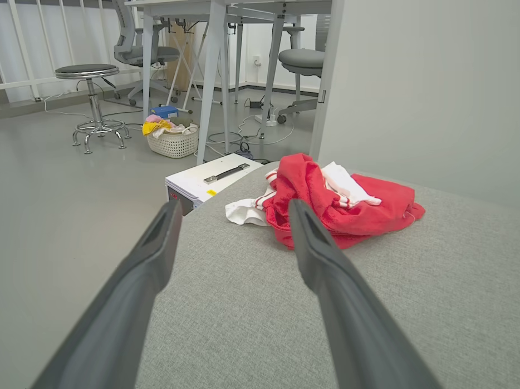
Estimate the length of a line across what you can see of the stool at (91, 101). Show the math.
Real span ≈ 41.2 cm
Endpoints: (85, 64), (98, 136)
Apparent span = √((98 − 85)² + (136 − 64)²) = 73 px
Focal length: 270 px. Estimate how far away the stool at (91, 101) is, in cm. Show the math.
Depth = focal length × real span ÷ apparent span = 270 × 41.2 ÷ 73 = 152.4 cm
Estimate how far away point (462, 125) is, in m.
0.57
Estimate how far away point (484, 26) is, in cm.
48.4
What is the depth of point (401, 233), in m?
0.33
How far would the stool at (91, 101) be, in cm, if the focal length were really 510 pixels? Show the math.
Depth = focal length × real span ÷ apparent span = 510 × 41.2 ÷ 73 = 287.8 cm
